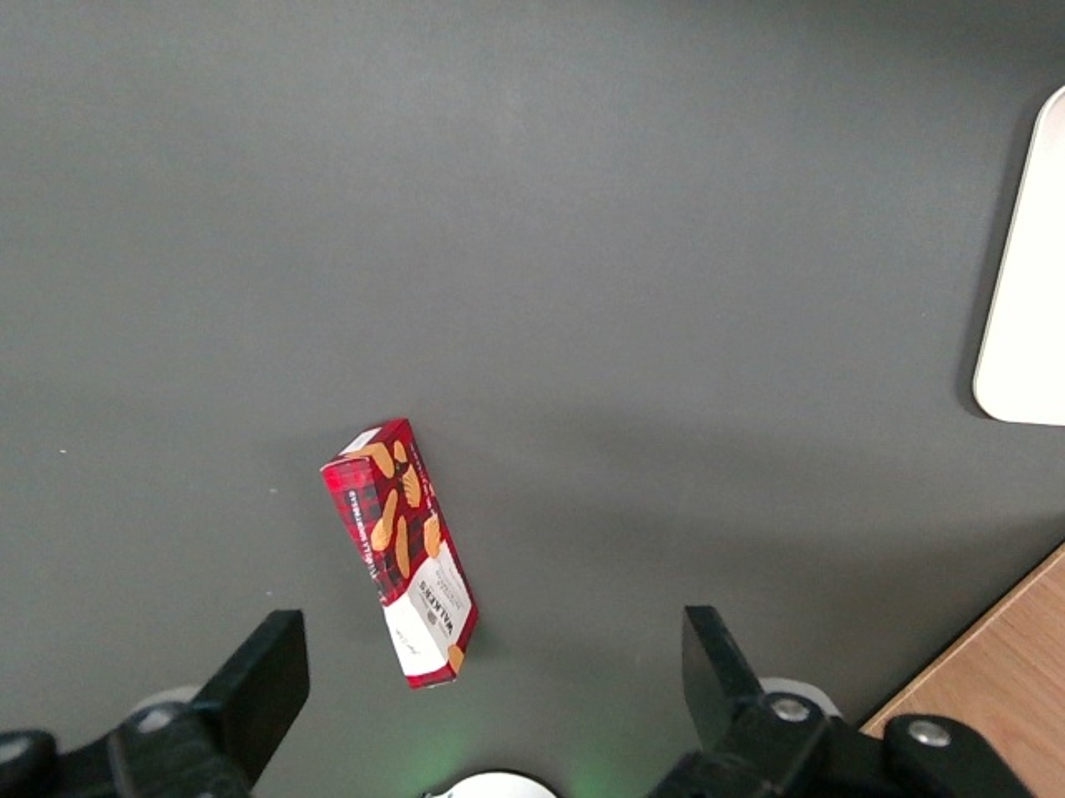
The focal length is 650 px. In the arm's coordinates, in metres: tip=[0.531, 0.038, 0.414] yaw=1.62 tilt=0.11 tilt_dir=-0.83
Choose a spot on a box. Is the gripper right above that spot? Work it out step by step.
Box: pixel (378, 482)
Spot straight below the gripper: (559, 357)
Offset right in the image: about -0.139 m
Offset up in the image: about -0.085 m
Image right, in the arm's axes = (cos(yaw), sin(yaw)) = (cos(1.62), sin(1.62)) = (-0.049, 0.999)
Image up, in the arm's axes = (-sin(yaw), cos(yaw)) = (-0.999, -0.049)
Move = offset right * image right + offset up * image up = -0.139 * (-0.049, 0.999) + (-0.085) * (-0.999, -0.049) = (0.092, -0.135) m
New position = tip + move = (0.531, 0.038) + (0.092, -0.135) = (0.623, -0.097) m
Length of the move = sqrt(0.092^2 + (-0.135)^2) = 0.163 m
Lined up (within 0.02 m)? 0.163 >= 0.02, so no
